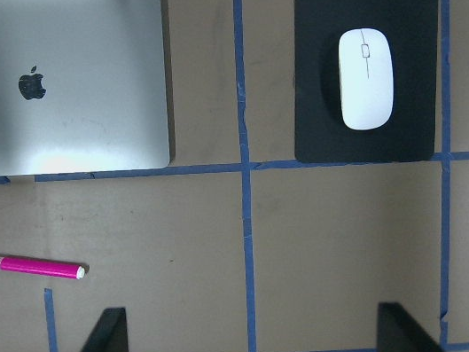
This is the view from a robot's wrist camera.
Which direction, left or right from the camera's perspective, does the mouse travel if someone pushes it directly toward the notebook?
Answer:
left
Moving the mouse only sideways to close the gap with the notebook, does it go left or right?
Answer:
left
